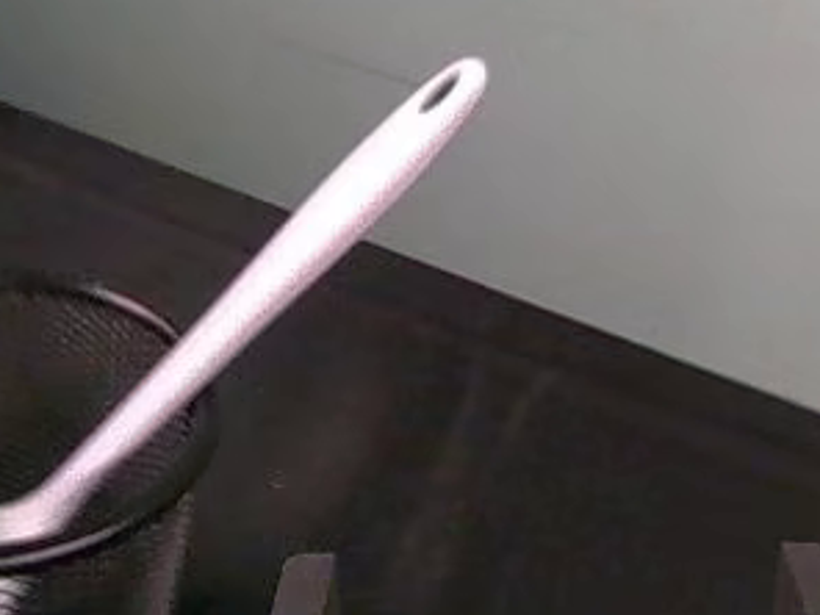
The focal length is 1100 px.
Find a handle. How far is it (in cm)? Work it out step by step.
Location: (389, 159)
Opposite edges: (55, 514), (480, 62)
Span in pixels = sqrt((480 - 55)^2 + (514 - 62)^2) = 620 px
Physical span ≈ 12.6 cm
Distance = focal length * physical span / span in pixels = 1100 * 12.6 / 620 = 22.4 cm
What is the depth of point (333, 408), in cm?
38.4
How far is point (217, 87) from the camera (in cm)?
85.6
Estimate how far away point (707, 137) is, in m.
0.753
